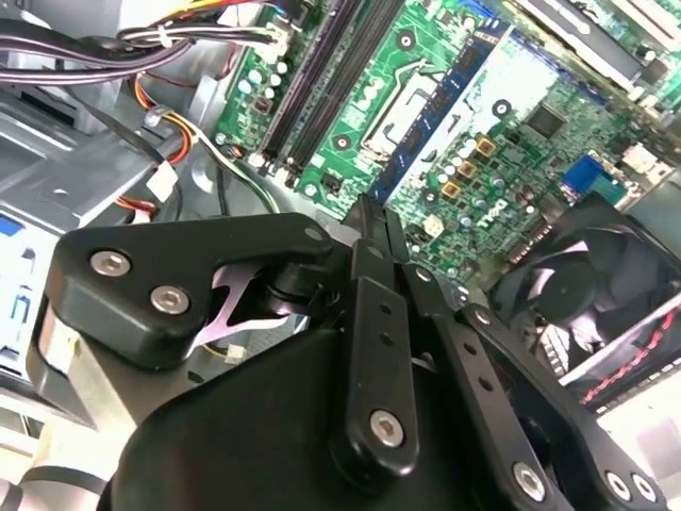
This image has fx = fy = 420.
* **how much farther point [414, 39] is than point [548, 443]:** 156 mm
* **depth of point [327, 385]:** 77 mm
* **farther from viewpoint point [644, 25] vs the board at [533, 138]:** the board at [533, 138]
